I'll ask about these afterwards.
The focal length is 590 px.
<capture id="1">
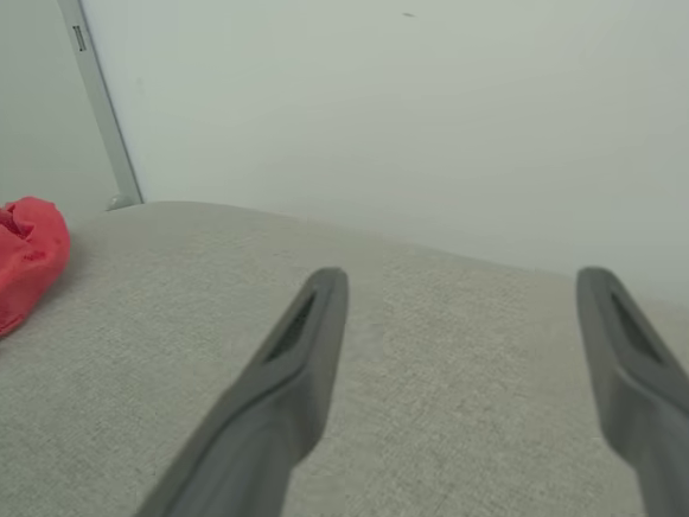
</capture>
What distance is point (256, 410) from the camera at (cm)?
8.0

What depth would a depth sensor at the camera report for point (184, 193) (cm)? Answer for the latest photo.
102.6

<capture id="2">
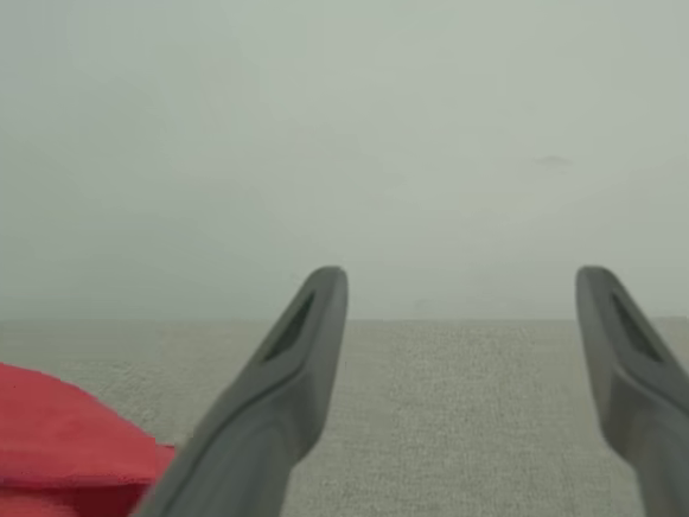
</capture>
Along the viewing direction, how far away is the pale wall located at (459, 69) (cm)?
52.7

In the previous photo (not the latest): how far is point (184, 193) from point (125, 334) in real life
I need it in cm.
67.2

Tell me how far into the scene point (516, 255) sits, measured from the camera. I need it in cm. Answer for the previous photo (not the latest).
61.9

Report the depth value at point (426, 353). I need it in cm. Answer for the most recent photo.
38.3

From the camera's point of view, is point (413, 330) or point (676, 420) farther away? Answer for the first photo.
point (413, 330)

